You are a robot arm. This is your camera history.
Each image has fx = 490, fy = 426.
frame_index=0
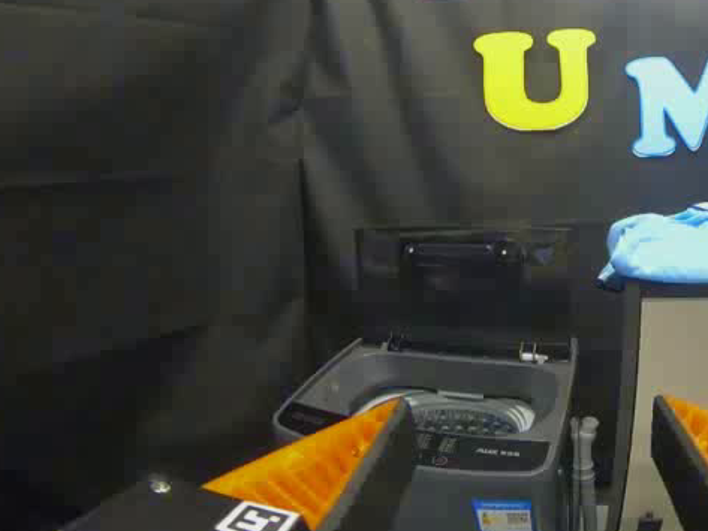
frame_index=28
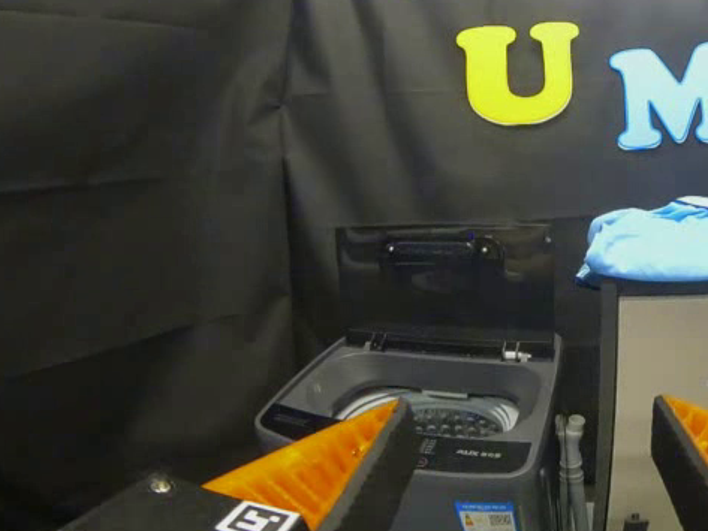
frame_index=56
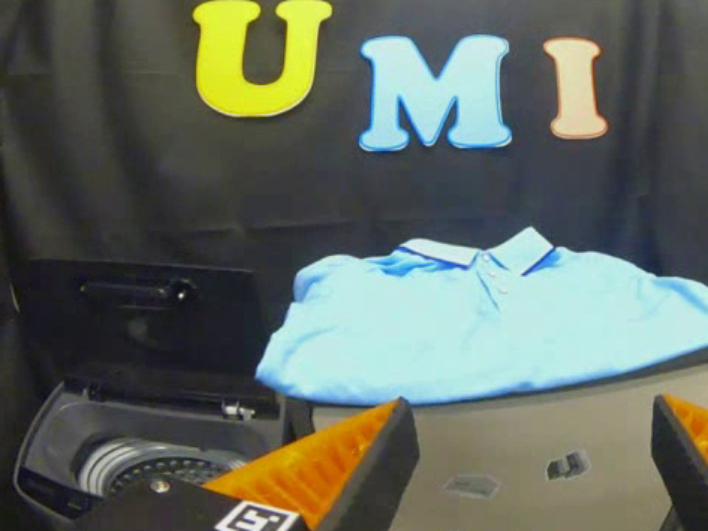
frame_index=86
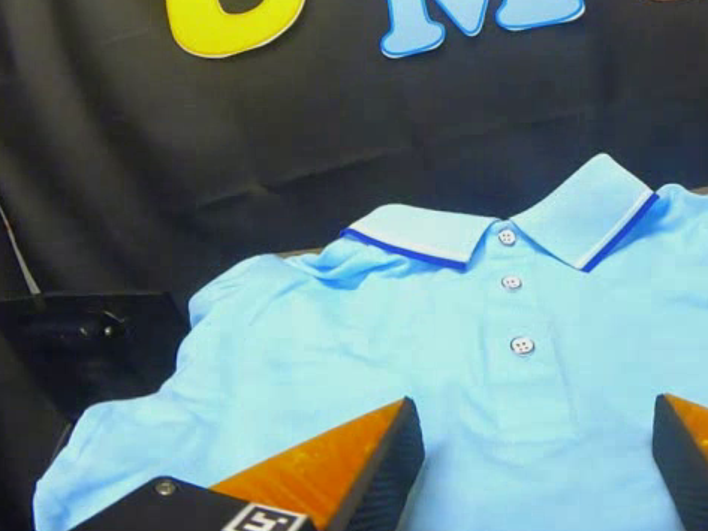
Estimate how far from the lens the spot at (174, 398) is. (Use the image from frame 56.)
67.6 cm
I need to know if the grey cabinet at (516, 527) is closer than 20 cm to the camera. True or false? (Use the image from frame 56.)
False
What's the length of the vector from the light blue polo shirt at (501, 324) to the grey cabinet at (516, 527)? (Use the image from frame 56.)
24.9 cm
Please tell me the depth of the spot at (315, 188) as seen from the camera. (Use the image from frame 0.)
125.9 cm
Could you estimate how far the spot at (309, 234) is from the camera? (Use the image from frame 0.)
128.3 cm
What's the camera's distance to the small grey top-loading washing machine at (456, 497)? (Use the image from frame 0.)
50.1 cm
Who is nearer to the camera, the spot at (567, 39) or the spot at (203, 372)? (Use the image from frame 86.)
The spot at (203, 372)
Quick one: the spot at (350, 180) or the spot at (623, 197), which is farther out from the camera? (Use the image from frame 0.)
The spot at (350, 180)
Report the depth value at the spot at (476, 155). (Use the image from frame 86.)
77.4 cm
